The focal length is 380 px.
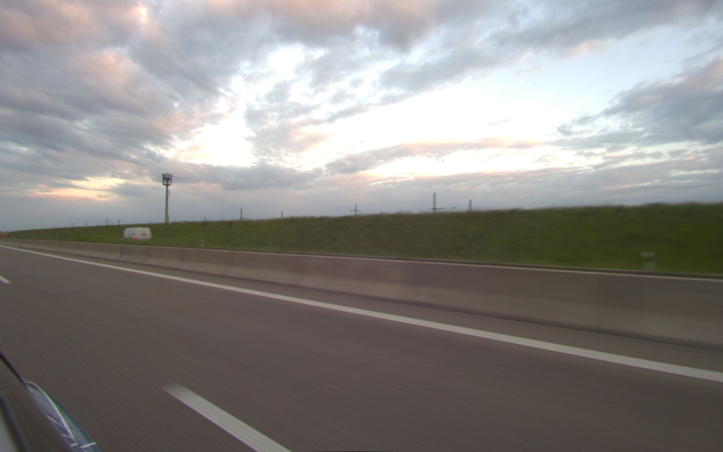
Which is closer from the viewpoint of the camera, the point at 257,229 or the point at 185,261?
the point at 185,261

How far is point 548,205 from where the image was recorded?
103ft

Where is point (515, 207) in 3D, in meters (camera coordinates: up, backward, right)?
(1.44, -32.65, 13.89)

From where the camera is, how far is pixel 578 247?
24.8 m

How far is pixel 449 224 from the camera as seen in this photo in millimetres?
34346

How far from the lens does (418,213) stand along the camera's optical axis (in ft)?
130

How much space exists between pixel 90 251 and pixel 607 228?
110ft

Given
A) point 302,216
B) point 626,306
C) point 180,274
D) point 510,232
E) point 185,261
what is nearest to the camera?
point 626,306

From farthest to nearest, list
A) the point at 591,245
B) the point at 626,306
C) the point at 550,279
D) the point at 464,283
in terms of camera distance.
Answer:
the point at 591,245
the point at 464,283
the point at 550,279
the point at 626,306

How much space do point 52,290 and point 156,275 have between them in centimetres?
335

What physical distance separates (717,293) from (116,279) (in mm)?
14337

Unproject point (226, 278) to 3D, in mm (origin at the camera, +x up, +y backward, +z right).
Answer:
(-1651, -11785, -4076)

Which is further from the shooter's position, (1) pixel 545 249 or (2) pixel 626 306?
(1) pixel 545 249

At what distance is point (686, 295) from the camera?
4.82 m

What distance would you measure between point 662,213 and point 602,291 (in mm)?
25584

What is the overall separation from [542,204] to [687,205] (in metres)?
9.18

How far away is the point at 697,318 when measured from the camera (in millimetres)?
4738

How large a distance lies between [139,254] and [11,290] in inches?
301

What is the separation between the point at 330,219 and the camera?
46484 mm

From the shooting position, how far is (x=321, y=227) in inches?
1785

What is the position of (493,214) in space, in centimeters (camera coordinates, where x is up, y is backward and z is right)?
(89, -3285, 1203)

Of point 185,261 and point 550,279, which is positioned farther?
point 185,261

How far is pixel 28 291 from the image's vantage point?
9764 millimetres
